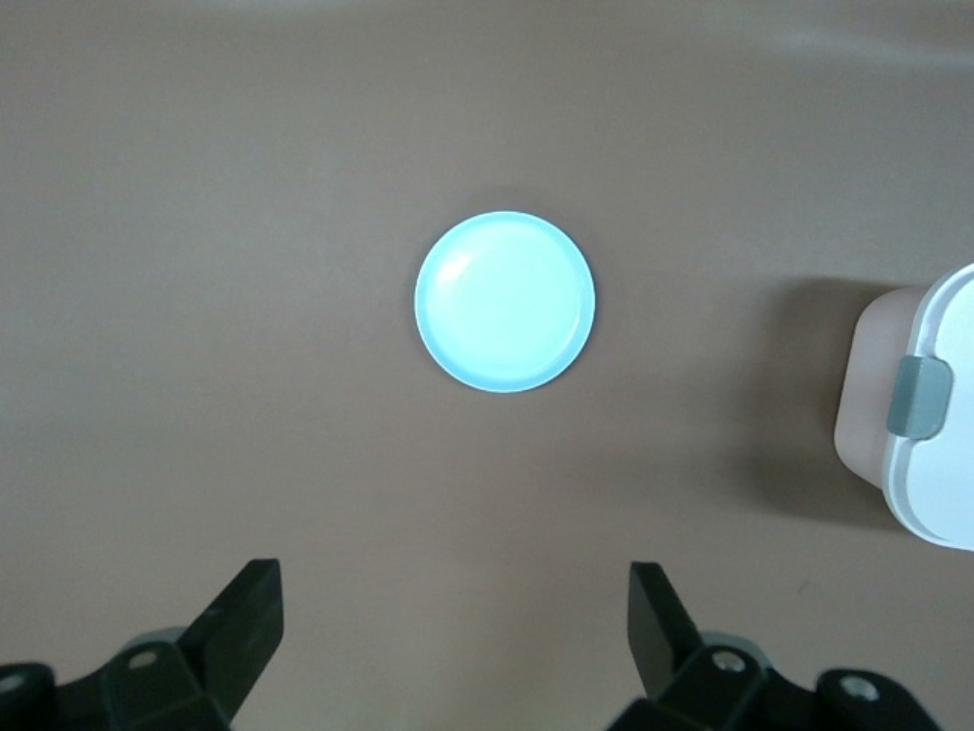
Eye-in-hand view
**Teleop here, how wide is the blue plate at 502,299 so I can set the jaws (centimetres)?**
Roughly 18.7 centimetres.

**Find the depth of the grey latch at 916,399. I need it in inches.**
18.2 inches, roughly.

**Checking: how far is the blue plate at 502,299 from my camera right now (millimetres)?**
619 millimetres from the camera.

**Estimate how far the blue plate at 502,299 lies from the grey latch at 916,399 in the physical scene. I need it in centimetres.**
Around 37.4 centimetres.

